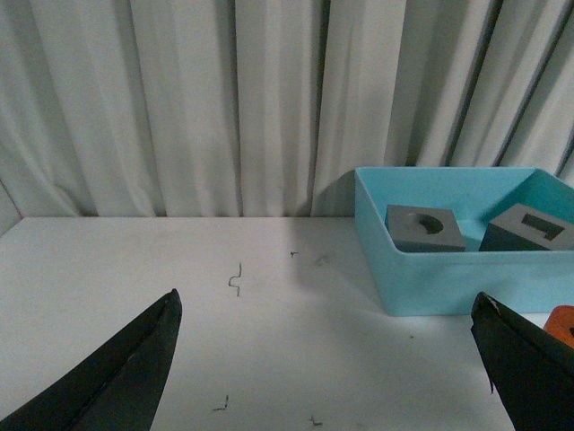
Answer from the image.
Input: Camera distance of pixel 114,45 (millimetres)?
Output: 469 millimetres
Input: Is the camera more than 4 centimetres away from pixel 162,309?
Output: Yes
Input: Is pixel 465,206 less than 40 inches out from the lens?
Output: Yes
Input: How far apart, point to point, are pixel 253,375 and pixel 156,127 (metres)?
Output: 0.371 metres
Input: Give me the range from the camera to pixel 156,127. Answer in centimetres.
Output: 52.5 centimetres
